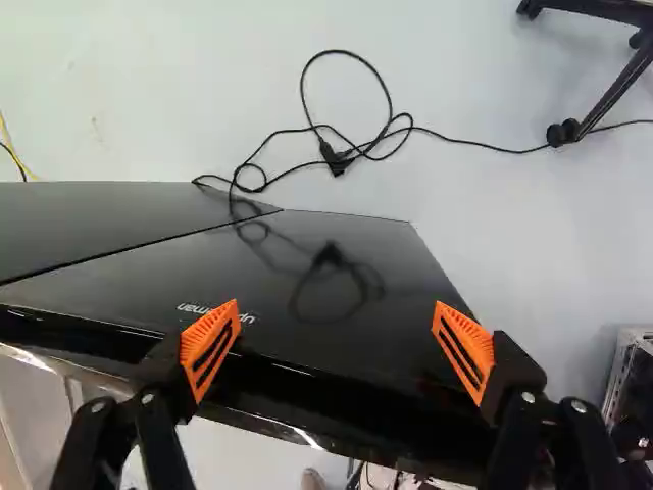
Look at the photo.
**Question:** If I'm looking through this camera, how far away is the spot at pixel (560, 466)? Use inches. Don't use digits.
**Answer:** Four inches

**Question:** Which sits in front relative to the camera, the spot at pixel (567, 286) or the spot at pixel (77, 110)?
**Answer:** The spot at pixel (567, 286)

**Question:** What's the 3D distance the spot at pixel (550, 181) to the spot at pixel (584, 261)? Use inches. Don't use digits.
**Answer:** Twelve inches

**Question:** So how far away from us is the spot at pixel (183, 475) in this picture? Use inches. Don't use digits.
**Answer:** Three inches

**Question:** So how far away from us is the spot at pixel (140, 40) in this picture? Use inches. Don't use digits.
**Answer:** Thirty-five inches

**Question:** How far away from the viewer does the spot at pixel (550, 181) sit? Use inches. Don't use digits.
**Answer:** Thirty inches

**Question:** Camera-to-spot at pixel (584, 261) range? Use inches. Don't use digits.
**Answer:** Thirty-two inches

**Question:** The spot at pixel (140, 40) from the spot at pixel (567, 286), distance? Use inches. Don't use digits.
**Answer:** Seventy-one inches

